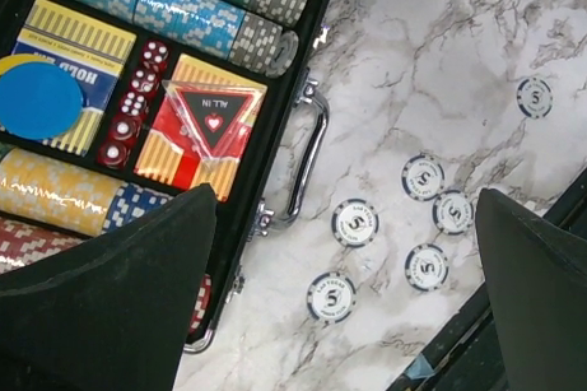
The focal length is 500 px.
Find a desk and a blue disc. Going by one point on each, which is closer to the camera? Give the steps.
Desk: at (465, 43), depth ~ 47.0 cm
Blue disc: at (35, 98), depth ~ 31.4 cm
Comparison: 31.4 < 47.0
Closer to the camera: blue disc
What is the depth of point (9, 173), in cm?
29.7
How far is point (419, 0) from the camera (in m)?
0.459
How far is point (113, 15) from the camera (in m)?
0.348
